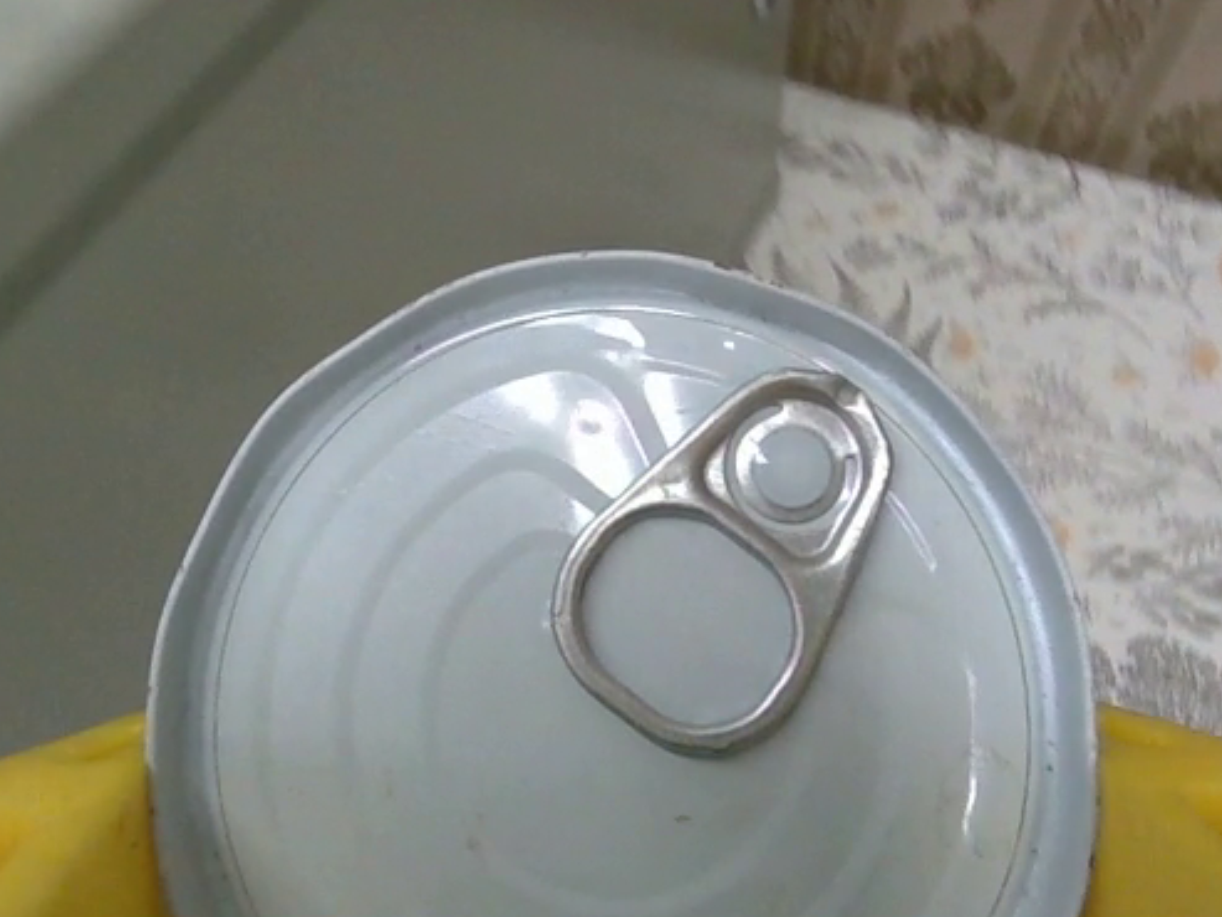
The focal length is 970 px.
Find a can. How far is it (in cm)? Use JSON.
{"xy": [620, 625], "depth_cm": 7.7}
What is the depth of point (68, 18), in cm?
13.0
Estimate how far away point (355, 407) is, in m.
0.084
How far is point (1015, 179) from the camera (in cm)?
55.2
